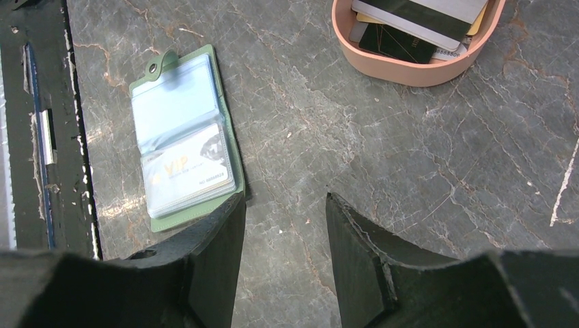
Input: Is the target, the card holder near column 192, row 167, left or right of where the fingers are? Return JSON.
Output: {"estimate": "left"}
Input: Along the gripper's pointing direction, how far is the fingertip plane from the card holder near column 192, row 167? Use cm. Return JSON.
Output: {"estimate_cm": 8.1}
